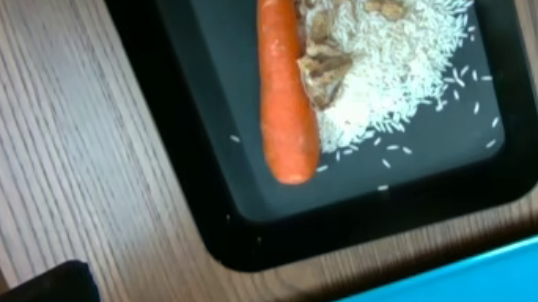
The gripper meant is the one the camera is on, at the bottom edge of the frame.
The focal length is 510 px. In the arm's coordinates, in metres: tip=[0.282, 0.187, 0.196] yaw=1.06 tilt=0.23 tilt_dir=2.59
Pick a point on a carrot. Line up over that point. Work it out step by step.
Carrot: at (288, 125)
Spot straight below the gripper: (337, 98)
Error right in the image ≈ -0.025 m
Error up in the image ≈ -0.014 m
Image right, in the arm's axes = (cos(yaw), sin(yaw)) = (cos(1.06), sin(1.06)) = (0.489, 0.872)
Image up, in the arm's axes = (-sin(yaw), cos(yaw)) = (-0.872, 0.489)
Move = error right * image right + error up * image up = -0.025 * (0.489, 0.872) + (-0.014) * (-0.872, 0.489) = (0.000, -0.029) m
New position = tip + move = (0.282, 0.187) + (0.000, -0.029) = (0.282, 0.158) m
Distance to move = sqrt(0.000^2 + (-0.029)^2) = 0.029 m
Lined up to begin with (within 0.02 m)? 0.029 >= 0.02, so no
